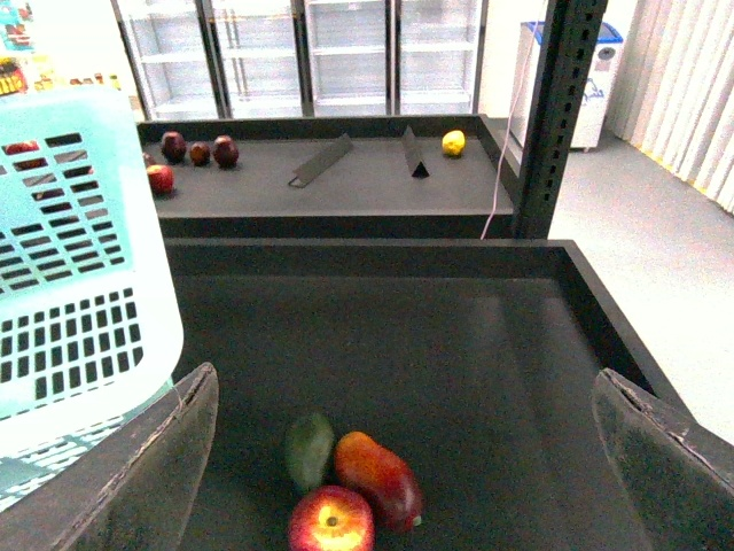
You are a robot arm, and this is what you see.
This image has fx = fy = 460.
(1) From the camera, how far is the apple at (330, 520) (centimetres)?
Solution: It's 41.1cm away.
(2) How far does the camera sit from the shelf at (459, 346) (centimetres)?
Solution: The camera is 70.0cm from the shelf at (459, 346).
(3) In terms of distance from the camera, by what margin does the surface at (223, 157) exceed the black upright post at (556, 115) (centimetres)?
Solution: Close to 66.1cm.
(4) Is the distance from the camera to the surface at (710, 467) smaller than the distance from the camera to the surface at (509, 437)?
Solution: Yes.
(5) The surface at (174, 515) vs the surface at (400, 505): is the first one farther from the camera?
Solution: No.
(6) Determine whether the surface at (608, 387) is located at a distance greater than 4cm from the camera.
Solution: Yes.
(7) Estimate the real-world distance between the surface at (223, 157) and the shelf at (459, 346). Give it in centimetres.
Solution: I'd say 100.1cm.
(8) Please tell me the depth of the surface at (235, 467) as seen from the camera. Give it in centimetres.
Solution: I'd say 52.3cm.
